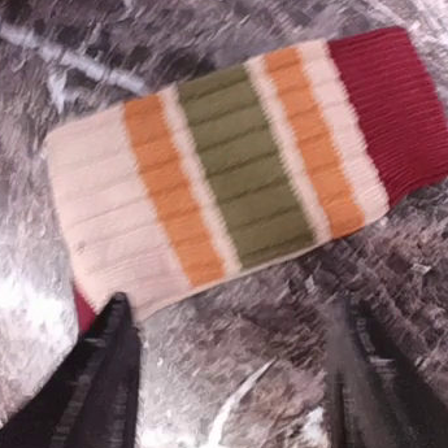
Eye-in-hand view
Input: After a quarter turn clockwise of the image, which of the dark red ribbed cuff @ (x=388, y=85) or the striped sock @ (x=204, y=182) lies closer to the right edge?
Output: the dark red ribbed cuff
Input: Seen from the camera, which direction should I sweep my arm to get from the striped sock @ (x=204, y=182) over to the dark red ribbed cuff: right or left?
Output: right
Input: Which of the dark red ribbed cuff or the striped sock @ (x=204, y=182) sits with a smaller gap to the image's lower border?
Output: the striped sock
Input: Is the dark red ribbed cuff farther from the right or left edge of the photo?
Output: left
